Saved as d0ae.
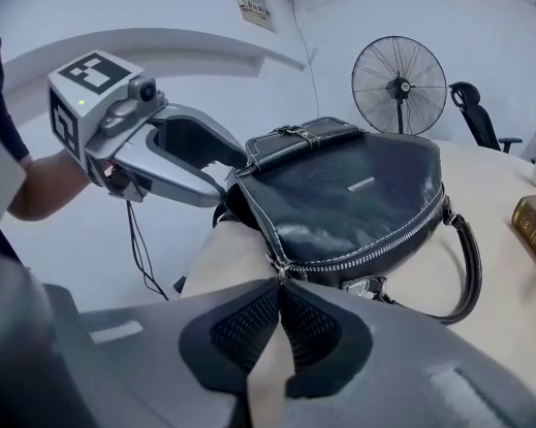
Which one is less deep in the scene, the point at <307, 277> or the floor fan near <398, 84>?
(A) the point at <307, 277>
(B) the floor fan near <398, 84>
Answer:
A
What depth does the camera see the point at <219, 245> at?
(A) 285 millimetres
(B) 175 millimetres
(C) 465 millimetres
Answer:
A
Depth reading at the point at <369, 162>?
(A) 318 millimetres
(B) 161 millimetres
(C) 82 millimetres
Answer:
B
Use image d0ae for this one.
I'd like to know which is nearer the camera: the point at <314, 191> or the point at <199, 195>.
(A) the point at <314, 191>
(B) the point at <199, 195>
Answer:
B
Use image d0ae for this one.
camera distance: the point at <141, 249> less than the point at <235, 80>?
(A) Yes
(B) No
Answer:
A
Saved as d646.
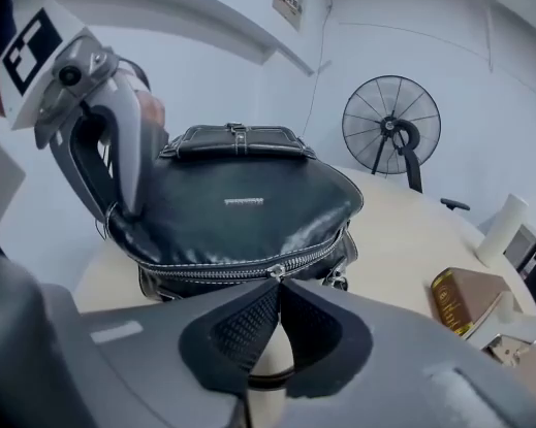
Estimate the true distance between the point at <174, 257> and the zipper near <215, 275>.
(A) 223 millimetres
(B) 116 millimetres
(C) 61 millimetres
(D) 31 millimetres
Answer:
D
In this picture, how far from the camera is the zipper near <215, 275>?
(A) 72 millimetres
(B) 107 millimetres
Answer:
B
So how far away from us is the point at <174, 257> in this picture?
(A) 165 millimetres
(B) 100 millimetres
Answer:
B
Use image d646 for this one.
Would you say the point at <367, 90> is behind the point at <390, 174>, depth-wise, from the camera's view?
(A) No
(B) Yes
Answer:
A
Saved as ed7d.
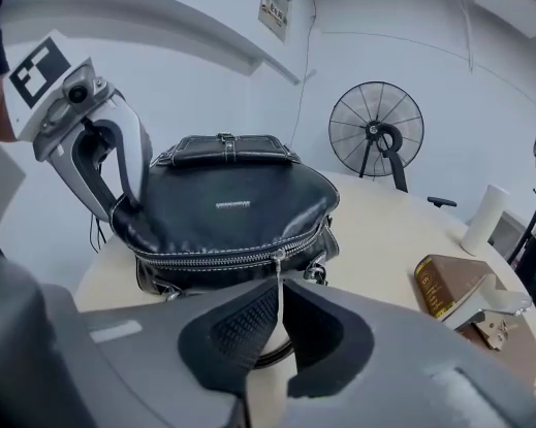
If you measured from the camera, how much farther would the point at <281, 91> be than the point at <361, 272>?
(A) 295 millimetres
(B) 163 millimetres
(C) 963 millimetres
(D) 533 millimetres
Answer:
C
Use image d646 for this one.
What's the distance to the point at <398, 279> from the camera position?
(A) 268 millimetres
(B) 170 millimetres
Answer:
B
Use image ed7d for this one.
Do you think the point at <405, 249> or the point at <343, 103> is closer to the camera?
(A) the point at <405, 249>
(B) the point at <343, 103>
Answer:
A
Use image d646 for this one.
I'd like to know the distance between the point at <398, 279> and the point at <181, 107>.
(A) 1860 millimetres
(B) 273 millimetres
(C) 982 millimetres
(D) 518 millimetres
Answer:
C
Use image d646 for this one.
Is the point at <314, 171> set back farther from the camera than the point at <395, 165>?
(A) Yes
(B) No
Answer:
B
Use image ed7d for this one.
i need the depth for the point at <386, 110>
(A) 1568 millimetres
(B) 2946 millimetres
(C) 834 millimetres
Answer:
C
